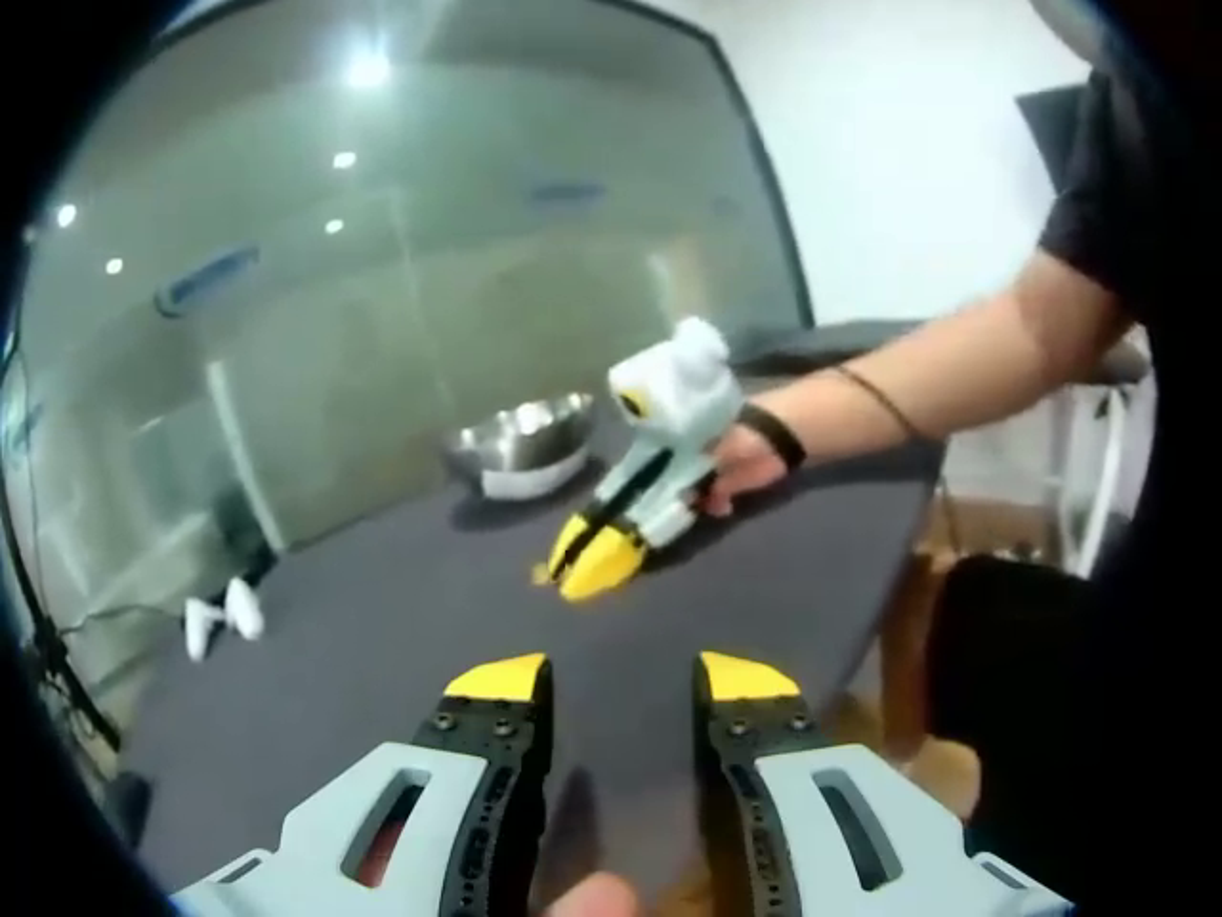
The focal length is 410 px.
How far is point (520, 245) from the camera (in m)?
0.750
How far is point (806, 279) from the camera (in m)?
1.375
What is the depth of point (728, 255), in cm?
113.1
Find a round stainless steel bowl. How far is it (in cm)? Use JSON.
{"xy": [516, 457], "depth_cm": 39.5}
